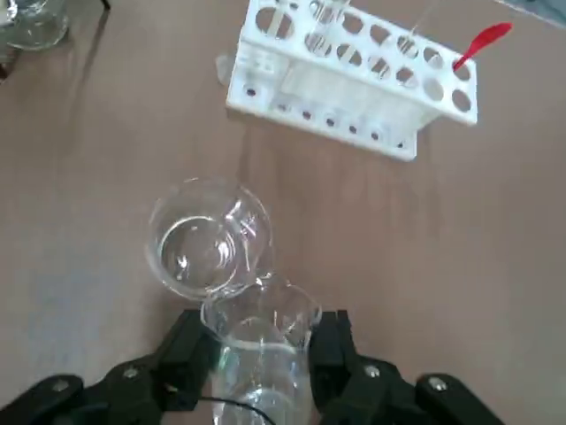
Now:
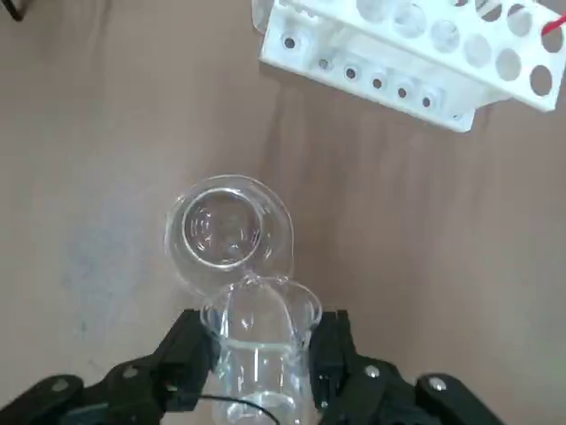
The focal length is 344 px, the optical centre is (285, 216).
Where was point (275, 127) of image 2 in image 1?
[244, 161]
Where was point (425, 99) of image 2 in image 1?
[374, 134]
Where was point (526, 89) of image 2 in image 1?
[451, 107]
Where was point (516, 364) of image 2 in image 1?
[510, 379]
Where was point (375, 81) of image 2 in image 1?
[328, 120]
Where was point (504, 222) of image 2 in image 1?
[464, 237]
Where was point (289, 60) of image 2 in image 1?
[252, 104]
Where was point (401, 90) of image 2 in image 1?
[351, 127]
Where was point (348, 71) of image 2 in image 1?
[304, 113]
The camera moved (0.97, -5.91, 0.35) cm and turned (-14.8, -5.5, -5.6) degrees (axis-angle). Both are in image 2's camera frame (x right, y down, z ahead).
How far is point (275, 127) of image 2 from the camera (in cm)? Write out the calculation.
Same point in image 1: (244, 161)
Lens distortion: small
With the camera's turn undone = (244, 161) rotated by (14.8, 5.5, 5.6) degrees = (286, 62)
Parallax in y = 62 - 127 = -65 px
Pixels from centre = 62 - 216 = -154 px
Depth = (focal length × move down - pixels from centre × move ahead) / parallax = (344 × (-5.91) - (-154) × 0.35) / (-65) = (-2033.04 - (-53.9)) / (-65) = -1979.14 / (-65) = 30.4 cm
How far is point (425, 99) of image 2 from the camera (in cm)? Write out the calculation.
Same point in image 1: (374, 134)
Lens distortion: small
With the camera's turn undone = (374, 134) rotated by (14.8, 5.5, 5.6) degrees = (435, 39)
Parallax in y = 39 - 99 = -60 px
Pixels from centre = 39 - 216 = -177 px
Depth = (focal length × move down - pixels from centre × move ahead) / parallax = (344 × (-5.91) - (-177) × 0.35) / (-60) = (-2033.04 - (-61.95)) / (-60) = -1971.09 / (-60) = 32.9 cm
